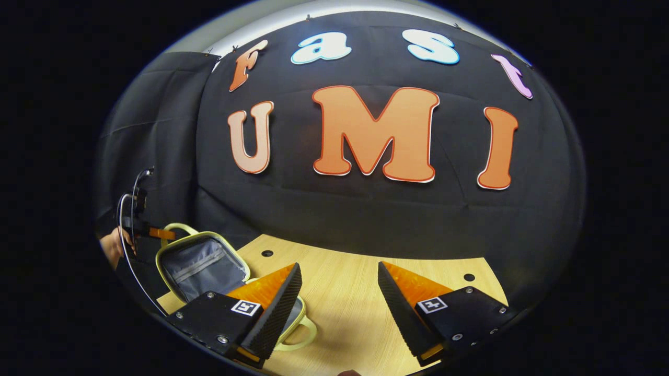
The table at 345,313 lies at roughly 378 millimetres from the camera.
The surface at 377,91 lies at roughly 394 millimetres from the camera.
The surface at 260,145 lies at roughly 567 millimetres from the camera.
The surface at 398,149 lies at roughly 433 millimetres from the camera.
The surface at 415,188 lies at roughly 464 millimetres from the camera.
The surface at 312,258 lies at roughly 651 millimetres from the camera.
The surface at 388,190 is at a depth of 493 millimetres.
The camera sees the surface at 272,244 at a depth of 734 millimetres.
